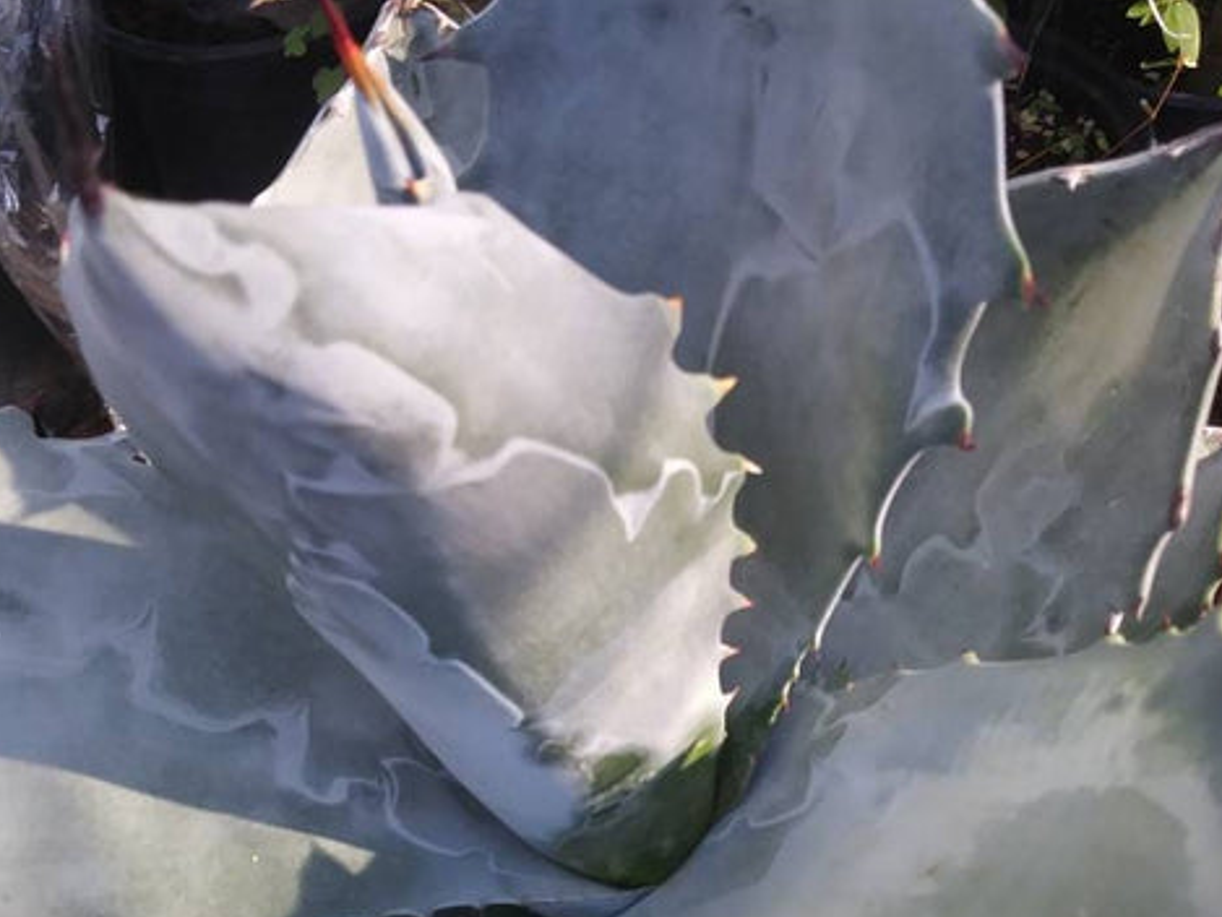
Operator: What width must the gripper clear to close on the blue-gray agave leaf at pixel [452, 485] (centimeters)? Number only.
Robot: 11.4
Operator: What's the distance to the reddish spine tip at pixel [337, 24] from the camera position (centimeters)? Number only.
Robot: 58.5
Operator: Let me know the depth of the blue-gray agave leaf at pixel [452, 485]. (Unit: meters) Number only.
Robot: 0.627
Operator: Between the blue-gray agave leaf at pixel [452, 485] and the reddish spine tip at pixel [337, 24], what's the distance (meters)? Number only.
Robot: 0.110
